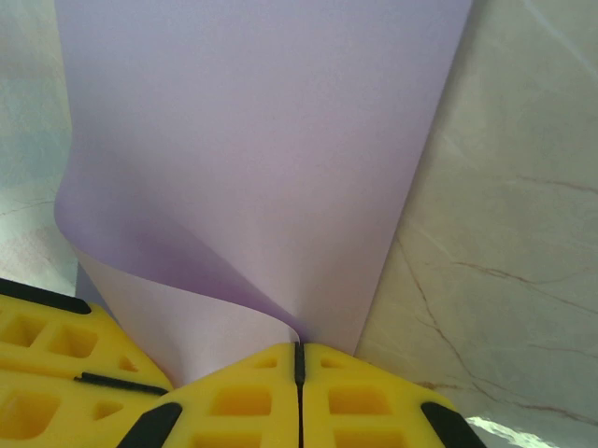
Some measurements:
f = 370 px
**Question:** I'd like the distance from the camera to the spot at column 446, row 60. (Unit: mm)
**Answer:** 54 mm

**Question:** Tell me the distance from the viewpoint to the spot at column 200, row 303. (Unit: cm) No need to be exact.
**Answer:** 10 cm

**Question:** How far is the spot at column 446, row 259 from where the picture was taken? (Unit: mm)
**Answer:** 66 mm

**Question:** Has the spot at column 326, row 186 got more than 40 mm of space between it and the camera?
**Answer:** yes

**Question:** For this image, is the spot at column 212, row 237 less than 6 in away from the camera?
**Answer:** yes

